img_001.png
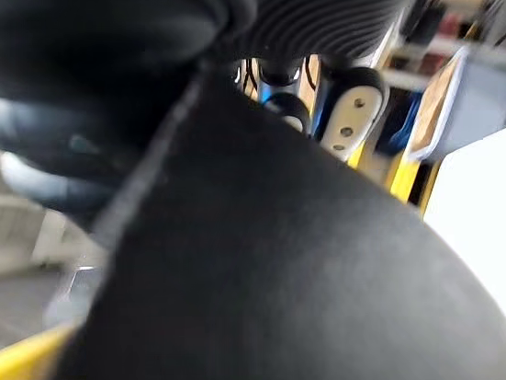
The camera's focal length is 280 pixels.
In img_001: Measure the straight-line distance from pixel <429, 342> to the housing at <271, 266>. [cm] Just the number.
3.4
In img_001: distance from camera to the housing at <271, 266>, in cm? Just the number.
5.1
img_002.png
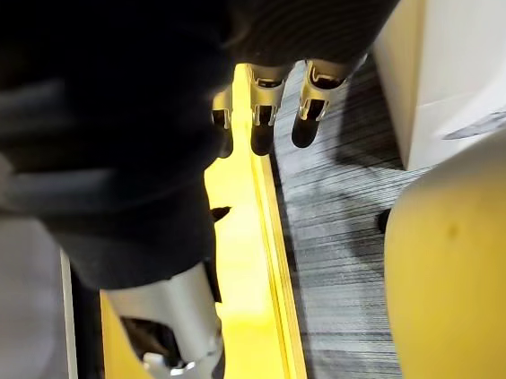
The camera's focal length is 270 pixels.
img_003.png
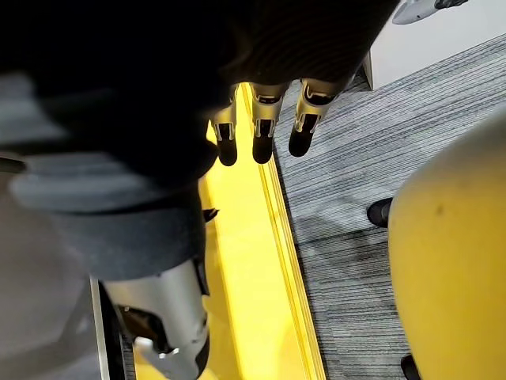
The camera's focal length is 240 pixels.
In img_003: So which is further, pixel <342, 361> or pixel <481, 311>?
pixel <342, 361>
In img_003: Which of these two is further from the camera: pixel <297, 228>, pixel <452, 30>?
pixel <297, 228>
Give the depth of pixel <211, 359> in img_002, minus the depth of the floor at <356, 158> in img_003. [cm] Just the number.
-48.3
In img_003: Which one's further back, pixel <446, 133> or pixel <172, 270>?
pixel <446, 133>
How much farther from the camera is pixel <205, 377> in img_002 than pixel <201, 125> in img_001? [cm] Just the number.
2.5
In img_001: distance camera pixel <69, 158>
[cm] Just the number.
5.5
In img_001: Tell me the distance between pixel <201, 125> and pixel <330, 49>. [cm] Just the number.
4.0
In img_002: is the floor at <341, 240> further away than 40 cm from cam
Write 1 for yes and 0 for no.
1
